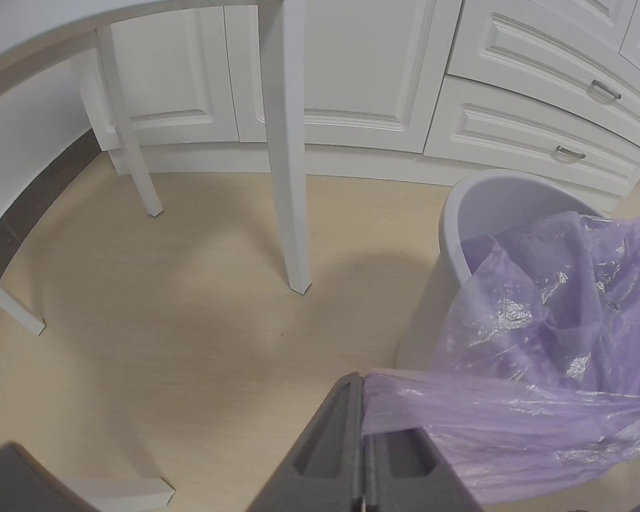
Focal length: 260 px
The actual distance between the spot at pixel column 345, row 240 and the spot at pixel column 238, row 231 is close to 19.8 centimetres.
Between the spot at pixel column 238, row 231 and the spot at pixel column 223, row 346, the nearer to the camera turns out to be the spot at pixel column 223, row 346.
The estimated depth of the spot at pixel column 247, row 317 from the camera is 36.0 centimetres.
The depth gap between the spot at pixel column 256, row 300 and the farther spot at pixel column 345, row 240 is 8.1 centimetres.
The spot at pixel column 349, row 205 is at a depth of 52.5 centimetres.
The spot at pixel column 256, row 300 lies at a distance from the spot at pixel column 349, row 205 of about 27.4 centimetres.
